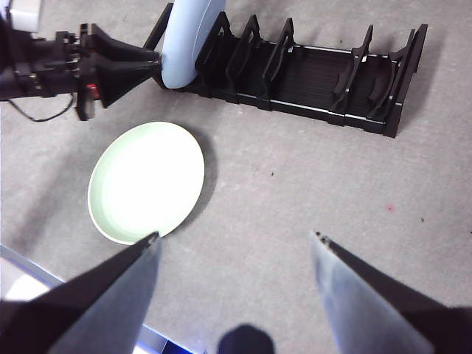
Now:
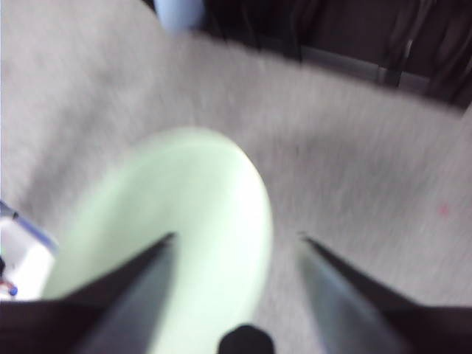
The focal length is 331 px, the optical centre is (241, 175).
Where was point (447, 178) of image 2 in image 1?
[388, 185]
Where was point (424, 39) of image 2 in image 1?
[359, 90]
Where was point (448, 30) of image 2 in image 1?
[375, 83]
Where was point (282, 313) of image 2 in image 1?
[268, 312]
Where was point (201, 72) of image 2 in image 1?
[191, 120]
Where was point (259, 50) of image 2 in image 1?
[238, 103]
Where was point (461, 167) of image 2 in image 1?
[397, 176]
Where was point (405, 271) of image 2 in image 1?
[366, 260]
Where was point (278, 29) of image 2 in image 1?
[252, 87]
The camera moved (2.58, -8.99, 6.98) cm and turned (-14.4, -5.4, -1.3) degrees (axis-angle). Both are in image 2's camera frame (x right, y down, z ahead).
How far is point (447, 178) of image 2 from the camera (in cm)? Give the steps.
Same point in image 1: (388, 185)
Lens distortion: small
Without the rotation = (388, 185) rotated by (14.4, 5.4, 1.3) degrees = (432, 103)
Disparity in y = 103 - 178 = -75 px
Pixels from centre = 103 - 175 = -72 px
Depth = (focal length * move down - pixels from centre * move ahead) / disparity = (331 * (-8.99) - (-72) * 6.98) / (-75) = (-2975.69 - (-502.56)) / (-75) = -2473.13 / (-75) = 33.0 cm
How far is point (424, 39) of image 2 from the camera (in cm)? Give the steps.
Same point in image 1: (359, 90)
Lens distortion: small
Without the rotation = (359, 90) rotated by (14.4, 5.4, 1.3) degrees = (414, -9)
Disparity in y = -9 - 39 = -48 px
Pixels from centre = -9 - 175 = -184 px
Depth = (focal length * move down - pixels from centre * move ahead) / disparity = (331 * (-8.99) - (-184) * 6.98) / (-48) = (-2975.69 - (-1284.32)) / (-48) = -1691.37 / (-48) = 35.2 cm
